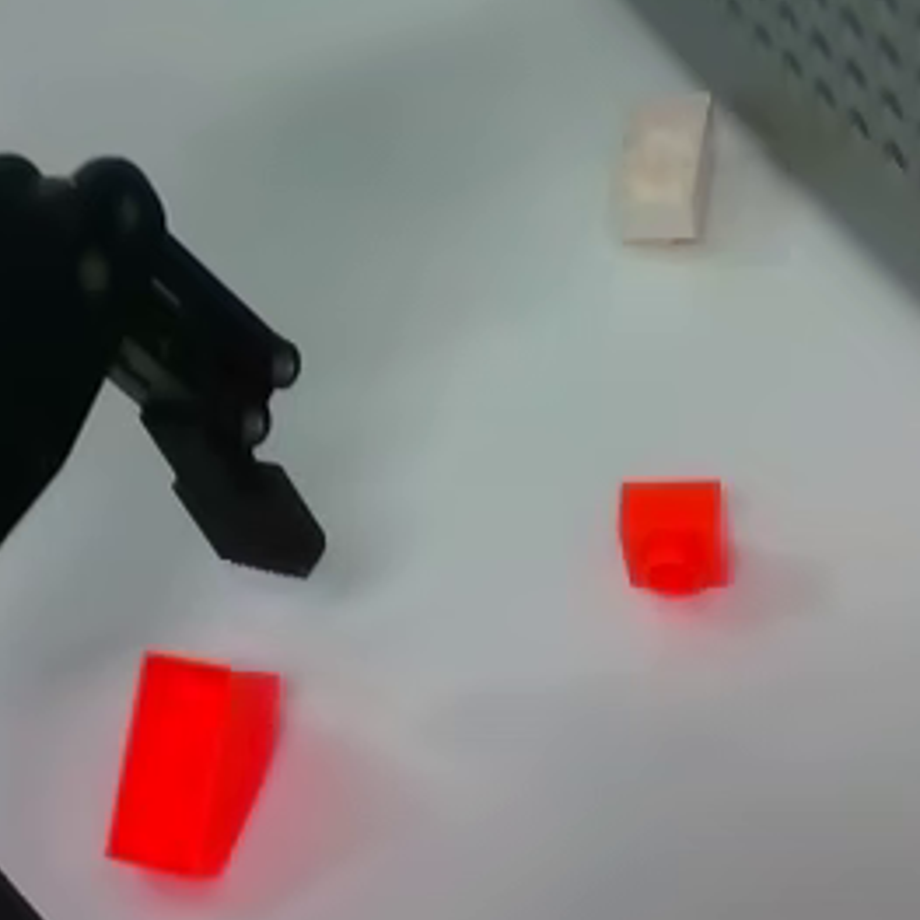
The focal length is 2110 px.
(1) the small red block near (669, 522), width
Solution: 16 millimeters
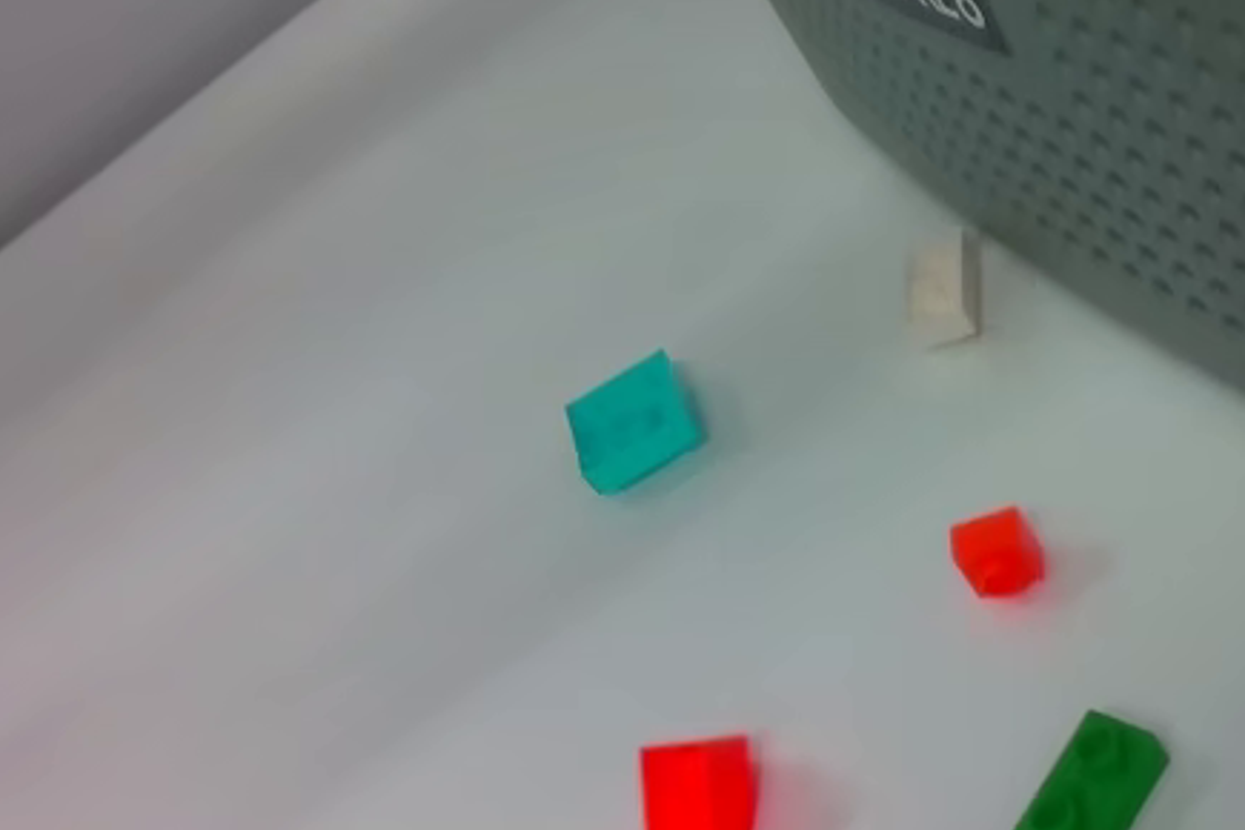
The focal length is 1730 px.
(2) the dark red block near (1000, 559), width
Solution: 17 millimeters
